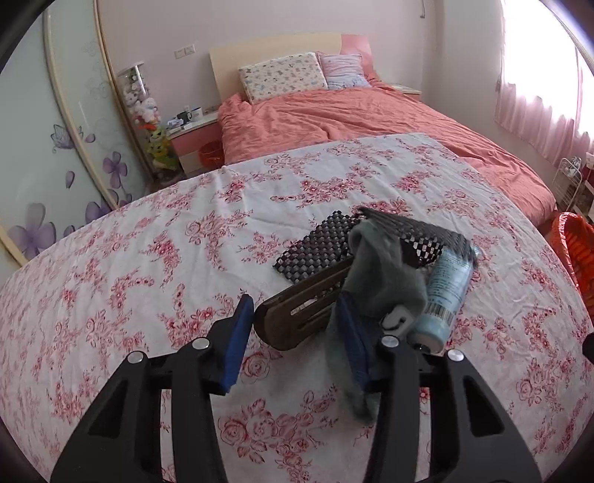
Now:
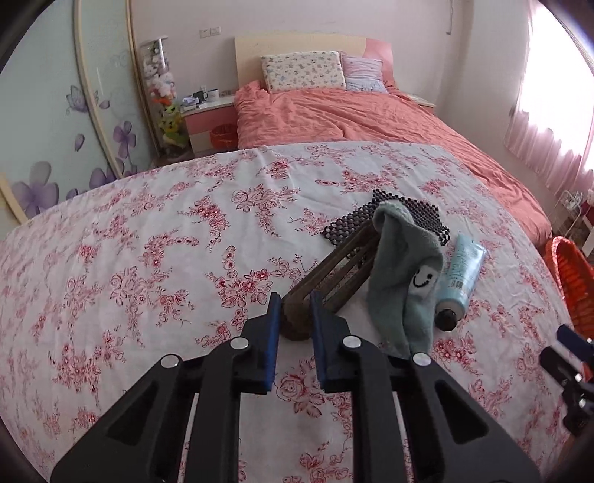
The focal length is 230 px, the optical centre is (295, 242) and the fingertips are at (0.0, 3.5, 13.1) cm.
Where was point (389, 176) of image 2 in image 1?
[357, 178]
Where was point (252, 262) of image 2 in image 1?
[199, 300]
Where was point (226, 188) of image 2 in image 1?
[182, 220]
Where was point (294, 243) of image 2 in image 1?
[241, 276]
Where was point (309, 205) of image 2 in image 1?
[261, 228]
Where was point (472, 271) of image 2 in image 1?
[457, 285]
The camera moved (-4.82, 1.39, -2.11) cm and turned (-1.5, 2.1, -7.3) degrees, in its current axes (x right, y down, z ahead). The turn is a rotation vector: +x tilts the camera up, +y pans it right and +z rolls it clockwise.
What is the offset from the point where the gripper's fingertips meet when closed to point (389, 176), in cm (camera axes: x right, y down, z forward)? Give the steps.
In image 1: (357, 178)
Lens distortion: too large to triangulate
Depth by eye ≈ 25.5 cm
Right of the camera ≈ 11.5 cm
Down from the camera ≈ -8.1 cm
From the fingertips = (right, down, depth) − fingertips = (11.5, -8.1, 25.5) − (0.0, 3.5, 13.1) = (11.5, -11.6, 12.4) cm
If I closed now, would that point be between the fingertips? no
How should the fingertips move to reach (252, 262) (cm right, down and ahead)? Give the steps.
In image 1: (199, 300)
Lens distortion: too large to triangulate
Depth by eye ≈ 17.4 cm
Right of the camera = (x − centre x) × depth / focal length = (252 − 295) × 17.4 / 230 = -3.3 cm
Down from the camera = (y − centre y) × depth / focal length = (262 − 242) × 17.4 / 230 = 1.5 cm
From the fingertips = (right, down, depth) − fingertips = (-3.3, 1.5, 17.4) − (0.0, 3.5, 13.1) = (-3.3, -2.0, 4.3) cm
If I closed now, would that point be between the fingertips? no
